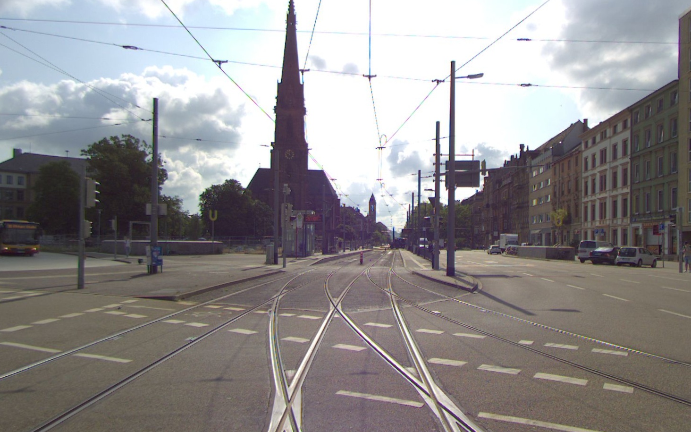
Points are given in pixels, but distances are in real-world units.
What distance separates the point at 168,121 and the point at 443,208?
15414 mm

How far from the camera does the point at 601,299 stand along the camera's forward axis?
1193 centimetres

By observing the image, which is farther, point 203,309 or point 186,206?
point 186,206

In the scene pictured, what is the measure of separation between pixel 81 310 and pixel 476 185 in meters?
22.5

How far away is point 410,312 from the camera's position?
9.71 m

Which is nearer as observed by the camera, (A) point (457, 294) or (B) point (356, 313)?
(B) point (356, 313)

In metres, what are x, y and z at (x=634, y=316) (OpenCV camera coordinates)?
(5.99, 2.00, 9.24)

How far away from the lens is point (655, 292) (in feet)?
42.9

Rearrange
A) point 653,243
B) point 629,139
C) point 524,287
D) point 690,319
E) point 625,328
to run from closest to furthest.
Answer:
point 625,328
point 690,319
point 524,287
point 653,243
point 629,139

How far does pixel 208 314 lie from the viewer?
9.66m

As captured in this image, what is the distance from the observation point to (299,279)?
18.4 m

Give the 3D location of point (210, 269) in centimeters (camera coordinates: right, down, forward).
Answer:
(-657, 254, 2295)

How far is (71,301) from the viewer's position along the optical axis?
11.1m

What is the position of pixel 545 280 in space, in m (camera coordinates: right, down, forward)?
(7.70, 2.39, 17.38)

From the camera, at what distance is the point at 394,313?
9.73 m

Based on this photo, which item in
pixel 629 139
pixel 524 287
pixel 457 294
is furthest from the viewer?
pixel 629 139

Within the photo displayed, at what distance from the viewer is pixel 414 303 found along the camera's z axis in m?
11.3

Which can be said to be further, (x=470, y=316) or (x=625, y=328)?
(x=470, y=316)

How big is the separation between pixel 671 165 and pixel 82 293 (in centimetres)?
5224

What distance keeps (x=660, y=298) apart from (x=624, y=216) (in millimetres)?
49439

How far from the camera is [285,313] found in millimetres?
9545

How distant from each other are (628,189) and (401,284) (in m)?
48.7

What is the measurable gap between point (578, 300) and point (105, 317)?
36.0ft
